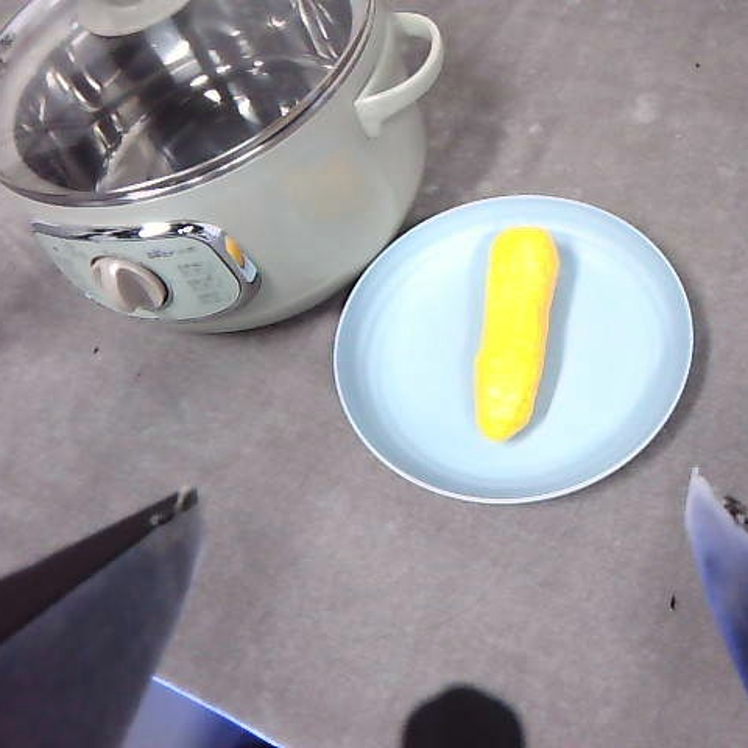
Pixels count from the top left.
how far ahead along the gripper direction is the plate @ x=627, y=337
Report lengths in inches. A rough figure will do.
10 inches.
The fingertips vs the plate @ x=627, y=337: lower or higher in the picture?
Lower.
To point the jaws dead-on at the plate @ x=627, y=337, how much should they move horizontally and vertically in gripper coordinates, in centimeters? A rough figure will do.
10 centimeters right / 5 centimeters down.
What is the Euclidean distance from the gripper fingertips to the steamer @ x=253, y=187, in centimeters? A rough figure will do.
26 centimeters.
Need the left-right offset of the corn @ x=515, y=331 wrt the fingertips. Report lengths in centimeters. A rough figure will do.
3 centimeters right.
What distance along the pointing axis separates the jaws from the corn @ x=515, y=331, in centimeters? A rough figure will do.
24 centimeters.
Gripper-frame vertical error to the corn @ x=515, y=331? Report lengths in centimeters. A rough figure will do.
4 centimeters down.
